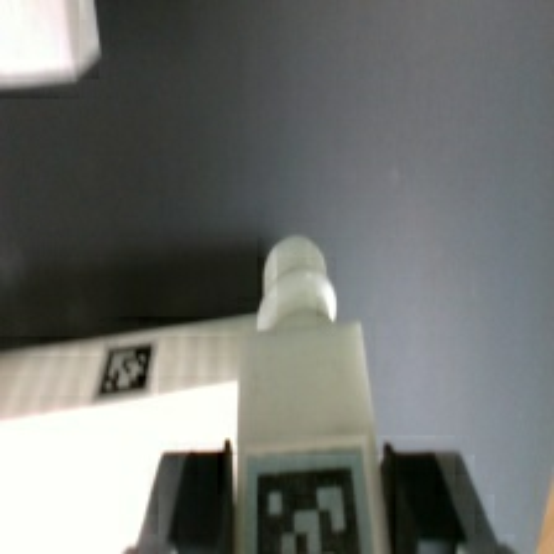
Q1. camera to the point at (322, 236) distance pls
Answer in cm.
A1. 19.2 cm.

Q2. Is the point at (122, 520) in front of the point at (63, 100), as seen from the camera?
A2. Nope.

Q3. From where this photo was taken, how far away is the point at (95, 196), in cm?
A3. 17.2 cm.

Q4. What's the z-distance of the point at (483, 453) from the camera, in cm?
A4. 24.5 cm.

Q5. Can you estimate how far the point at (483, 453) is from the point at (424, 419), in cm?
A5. 4.7 cm.

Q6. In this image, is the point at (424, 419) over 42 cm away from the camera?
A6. Nope.

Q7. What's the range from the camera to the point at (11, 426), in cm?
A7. 16.0 cm.

